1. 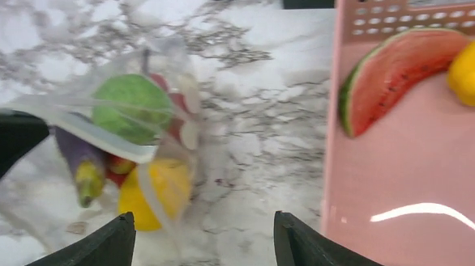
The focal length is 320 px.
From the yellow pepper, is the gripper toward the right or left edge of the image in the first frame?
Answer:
left
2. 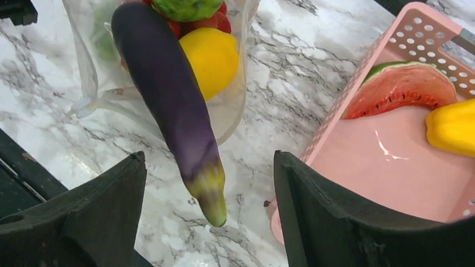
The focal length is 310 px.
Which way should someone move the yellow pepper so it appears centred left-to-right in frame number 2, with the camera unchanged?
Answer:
left
